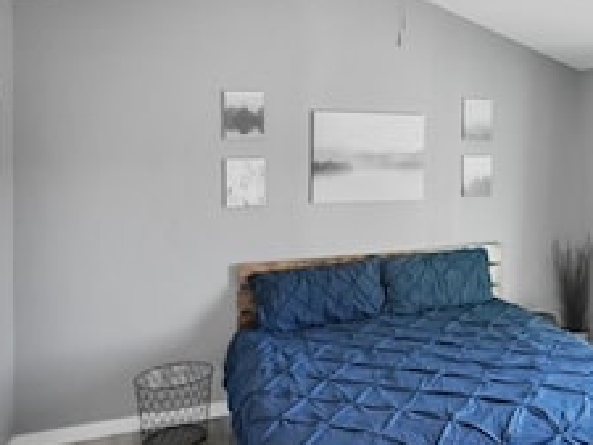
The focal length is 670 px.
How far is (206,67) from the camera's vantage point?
421 centimetres

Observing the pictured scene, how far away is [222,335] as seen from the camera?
4421mm

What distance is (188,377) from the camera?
4.36m

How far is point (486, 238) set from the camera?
15.5 feet

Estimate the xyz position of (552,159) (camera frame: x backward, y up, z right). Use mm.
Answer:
(-4739, 457, 1926)

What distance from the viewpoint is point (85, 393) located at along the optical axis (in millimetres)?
4337

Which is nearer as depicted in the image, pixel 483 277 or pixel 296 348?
pixel 296 348

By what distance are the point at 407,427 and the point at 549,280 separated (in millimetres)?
2603

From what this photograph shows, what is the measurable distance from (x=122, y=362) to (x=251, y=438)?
168 centimetres

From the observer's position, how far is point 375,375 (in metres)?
3.25

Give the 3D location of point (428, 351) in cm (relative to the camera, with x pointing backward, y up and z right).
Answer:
(-351, -66, 70)

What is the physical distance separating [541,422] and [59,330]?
272cm

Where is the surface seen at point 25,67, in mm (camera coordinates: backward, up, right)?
(-4030, 870, -1386)

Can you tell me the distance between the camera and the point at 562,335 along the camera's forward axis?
3.64 meters

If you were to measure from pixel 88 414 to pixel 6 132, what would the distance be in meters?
1.62

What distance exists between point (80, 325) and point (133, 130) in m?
1.11

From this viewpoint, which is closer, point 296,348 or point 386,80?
point 296,348

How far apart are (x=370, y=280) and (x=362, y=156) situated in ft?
2.64

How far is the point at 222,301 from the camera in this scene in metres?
4.40

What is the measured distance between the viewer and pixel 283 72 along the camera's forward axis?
429 cm
